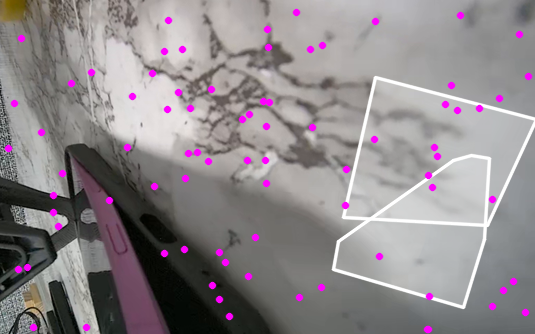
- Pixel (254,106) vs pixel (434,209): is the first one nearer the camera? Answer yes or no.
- no
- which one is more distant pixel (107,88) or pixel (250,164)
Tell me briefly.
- Pixel (107,88) is deeper.
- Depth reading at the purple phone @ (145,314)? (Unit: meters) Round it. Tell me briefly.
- Close to 0.07 metres.
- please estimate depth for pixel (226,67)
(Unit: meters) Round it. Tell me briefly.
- Its depth is about 0.08 metres.
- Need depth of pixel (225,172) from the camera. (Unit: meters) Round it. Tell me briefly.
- I'd estimate 0.09 metres.
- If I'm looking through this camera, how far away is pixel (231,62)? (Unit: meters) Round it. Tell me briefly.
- Its depth is about 0.08 metres.
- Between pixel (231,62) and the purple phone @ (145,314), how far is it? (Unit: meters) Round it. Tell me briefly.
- Straight line: 0.06 metres.
